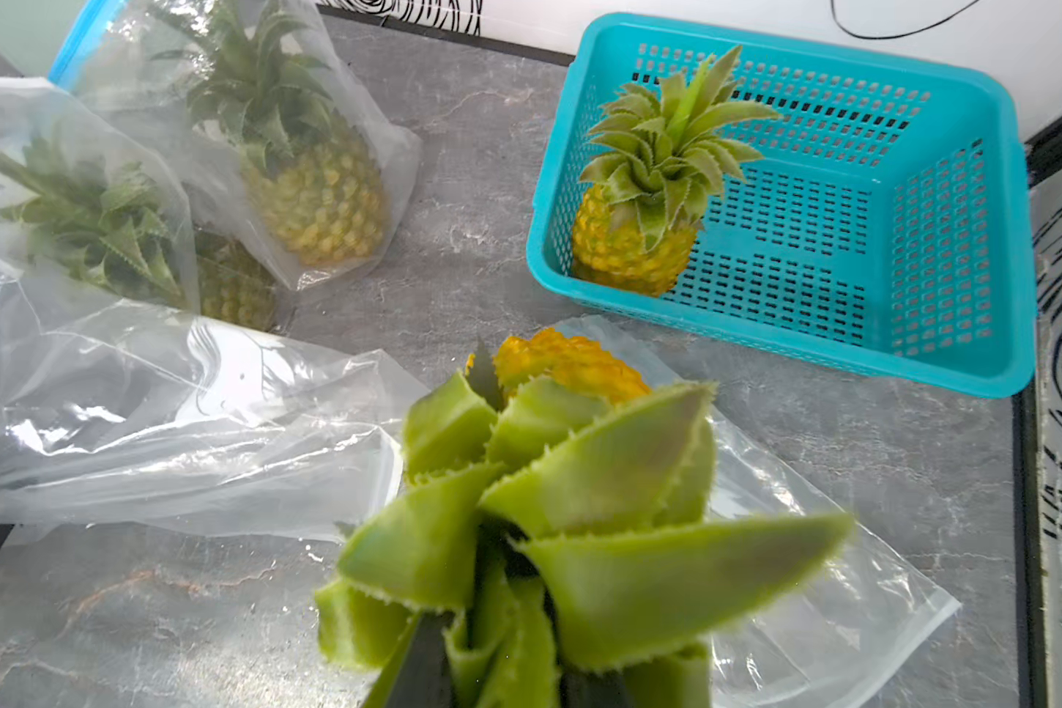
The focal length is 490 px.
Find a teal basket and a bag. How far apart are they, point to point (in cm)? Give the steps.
Teal basket: pixel (864, 253), depth ≈ 46.9 cm
Bag: pixel (200, 57), depth ≈ 27.5 cm
Offset across the image ≈ 52.1 cm
Depth offset = 46.9 − 27.5 = 19.4 cm
Straight-line distance = √(offset across the image² + depth offset²) = √(52.1² + 19.4²) = 55.6 cm
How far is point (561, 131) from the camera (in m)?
0.409
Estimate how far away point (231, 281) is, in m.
0.397
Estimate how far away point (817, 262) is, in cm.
46.8
